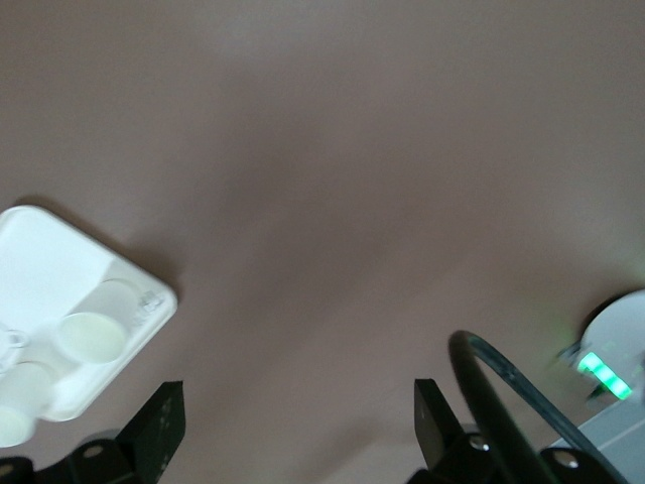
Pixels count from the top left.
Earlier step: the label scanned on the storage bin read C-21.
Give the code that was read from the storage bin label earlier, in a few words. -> C-21
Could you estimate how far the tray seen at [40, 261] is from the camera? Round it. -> about 47 cm
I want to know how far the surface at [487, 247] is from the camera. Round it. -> about 53 cm
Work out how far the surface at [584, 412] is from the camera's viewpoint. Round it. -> about 72 cm
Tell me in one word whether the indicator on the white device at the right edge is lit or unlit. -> Lit
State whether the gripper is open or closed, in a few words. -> The gripper is open.
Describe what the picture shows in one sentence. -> Two black gripper fingers and a dark cable are seen over a brownish surface, with a white tray holding white cylindrical items on the left and a white device with a glowing green light on the right.
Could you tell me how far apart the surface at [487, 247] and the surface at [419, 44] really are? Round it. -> about 27 cm
